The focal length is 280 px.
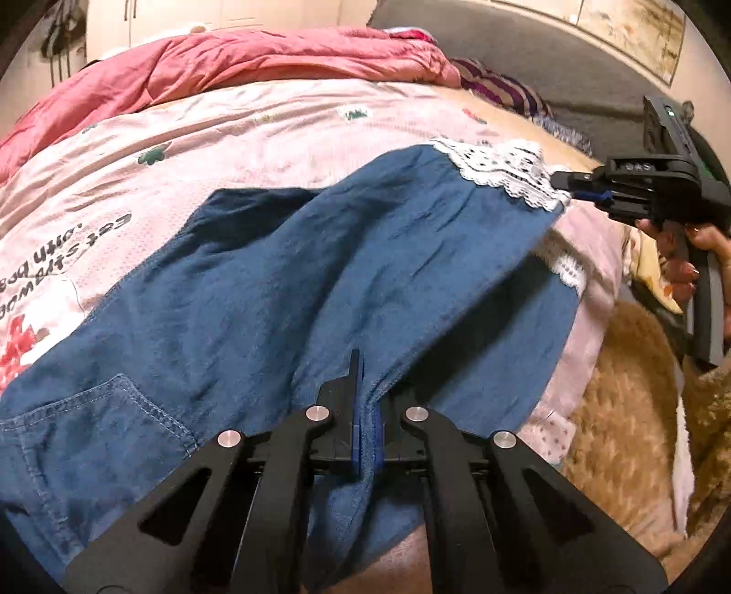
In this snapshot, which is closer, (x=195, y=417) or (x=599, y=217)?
(x=195, y=417)

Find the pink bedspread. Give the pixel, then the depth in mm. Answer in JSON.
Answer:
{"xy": [256, 137], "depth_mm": 289}

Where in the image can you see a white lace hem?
[503,172]

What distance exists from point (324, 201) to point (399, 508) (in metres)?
0.171

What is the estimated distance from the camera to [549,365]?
149 mm

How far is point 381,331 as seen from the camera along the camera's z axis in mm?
135

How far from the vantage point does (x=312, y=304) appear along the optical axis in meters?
0.142

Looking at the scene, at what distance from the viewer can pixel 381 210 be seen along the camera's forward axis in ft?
0.627

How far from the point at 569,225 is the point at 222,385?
0.370 metres

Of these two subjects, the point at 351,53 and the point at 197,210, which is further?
the point at 351,53

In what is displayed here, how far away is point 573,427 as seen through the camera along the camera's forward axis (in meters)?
0.138

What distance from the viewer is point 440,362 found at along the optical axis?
0.136m

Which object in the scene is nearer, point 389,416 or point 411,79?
point 389,416

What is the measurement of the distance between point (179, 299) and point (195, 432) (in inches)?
2.87

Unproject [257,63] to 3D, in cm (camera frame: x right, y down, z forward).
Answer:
(-27.5, -58.7, 50.9)

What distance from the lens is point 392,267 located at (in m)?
0.162

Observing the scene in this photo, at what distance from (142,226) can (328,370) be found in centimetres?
19.2

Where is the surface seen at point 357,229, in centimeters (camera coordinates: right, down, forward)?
(-0.5, -3.9, 17.5)

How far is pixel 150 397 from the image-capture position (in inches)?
3.68
